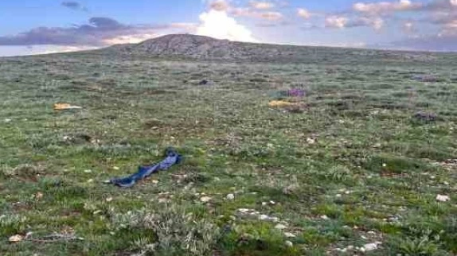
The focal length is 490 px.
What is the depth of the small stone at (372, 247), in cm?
833.6
